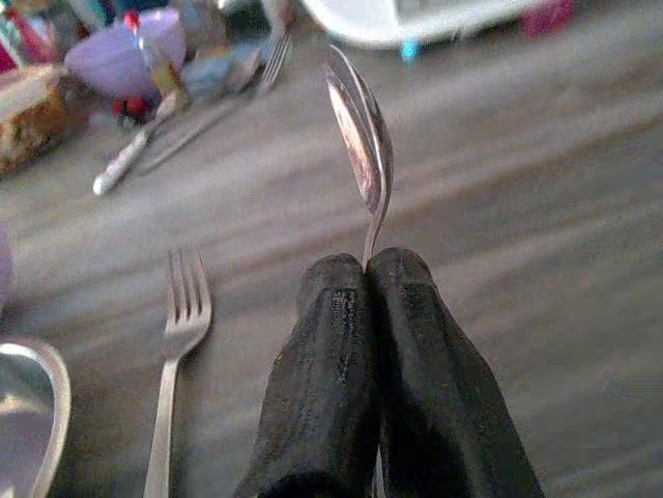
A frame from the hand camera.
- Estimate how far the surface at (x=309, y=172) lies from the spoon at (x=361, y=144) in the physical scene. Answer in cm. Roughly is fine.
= 14
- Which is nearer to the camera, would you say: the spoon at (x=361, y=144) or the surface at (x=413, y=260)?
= surface at (x=413, y=260)
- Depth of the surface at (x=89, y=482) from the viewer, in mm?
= 140
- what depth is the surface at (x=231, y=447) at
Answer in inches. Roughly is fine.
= 5
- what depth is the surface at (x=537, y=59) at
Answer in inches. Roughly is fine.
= 11
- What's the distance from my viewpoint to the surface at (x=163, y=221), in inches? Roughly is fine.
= 10
